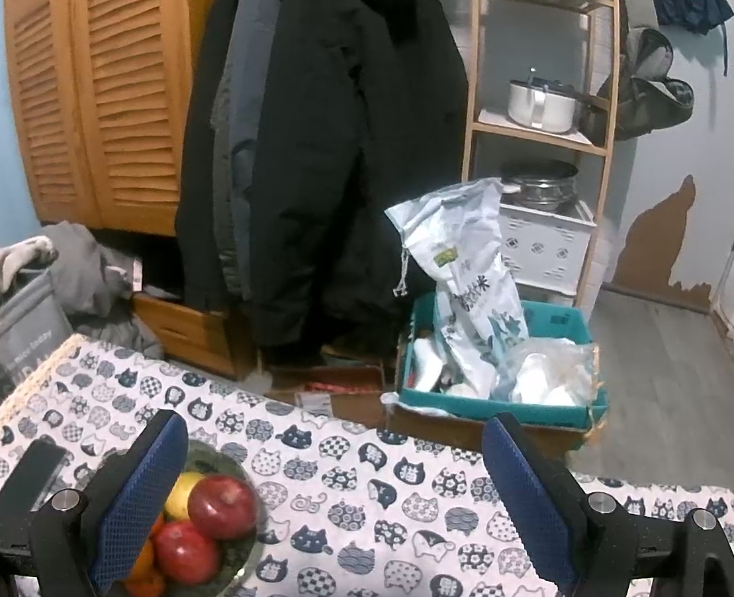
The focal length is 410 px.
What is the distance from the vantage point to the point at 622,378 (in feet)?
3.732

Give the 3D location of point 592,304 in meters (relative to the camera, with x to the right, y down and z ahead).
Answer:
(0.711, 0.015, 1.145)

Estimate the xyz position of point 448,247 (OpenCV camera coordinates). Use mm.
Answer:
(123, -77, 608)

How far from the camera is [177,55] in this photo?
2.026ft

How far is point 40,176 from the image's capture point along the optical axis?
89.9 centimetres

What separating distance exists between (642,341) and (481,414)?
1.106 m

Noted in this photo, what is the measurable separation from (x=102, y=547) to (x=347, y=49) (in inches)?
26.80

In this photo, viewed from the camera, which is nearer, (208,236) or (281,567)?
(281,567)

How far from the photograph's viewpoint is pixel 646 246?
141.6cm

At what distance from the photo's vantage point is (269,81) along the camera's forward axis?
1.854ft

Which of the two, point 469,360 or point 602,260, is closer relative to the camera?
point 469,360

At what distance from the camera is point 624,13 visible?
1.834 feet

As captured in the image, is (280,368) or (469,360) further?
(280,368)

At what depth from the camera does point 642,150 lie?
1.230 m

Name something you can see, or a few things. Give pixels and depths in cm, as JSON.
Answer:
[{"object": "bowl", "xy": [235, 579], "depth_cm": 30.3}, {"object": "red apples", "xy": [222, 506], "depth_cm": 33.1}]

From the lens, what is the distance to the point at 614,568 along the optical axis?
5.3 centimetres

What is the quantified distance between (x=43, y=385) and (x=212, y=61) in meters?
0.643

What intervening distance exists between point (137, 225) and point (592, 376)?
1002 millimetres
